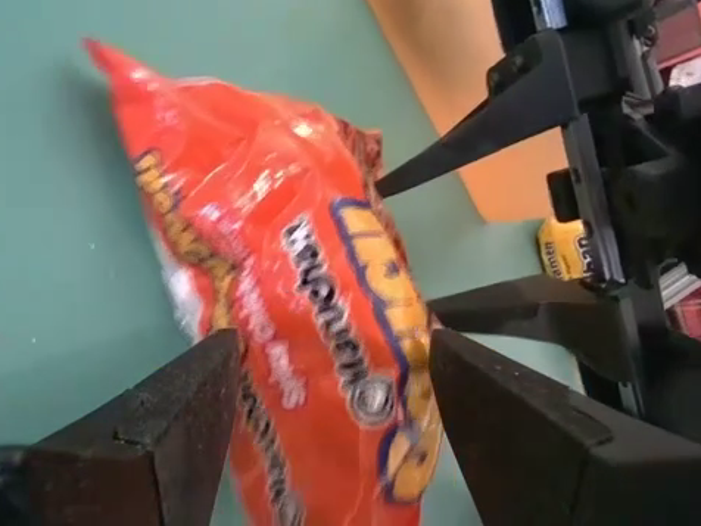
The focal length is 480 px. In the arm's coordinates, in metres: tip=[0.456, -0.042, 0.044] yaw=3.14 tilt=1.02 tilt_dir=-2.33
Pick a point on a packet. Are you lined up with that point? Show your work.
Packet: pixel (277, 245)
Going straight down, the gripper lands at: (336, 349)
Error right in the image ≈ -0.012 m
Error up in the image ≈ 0.023 m
Image right, in the arm's axes = (cos(yaw), sin(yaw)) = (cos(3.14), sin(3.14)) = (-1.000, 0.002)
Image up, in the arm's axes = (-sin(yaw), cos(yaw)) = (-0.002, -1.000)
Move = error right * image right + error up * image up = -0.012 * (-1.000, 0.002) + 0.023 * (-0.002, -1.000) = (0.012, -0.023) m
Target = tip + move = (0.456, -0.042) + (0.012, -0.023) = (0.468, -0.065) m
Length of the move = sqrt(0.012^2 + (-0.023)^2) = 0.026 m
Lined up (within 0.02 m)? 0.026 >= 0.02, so no
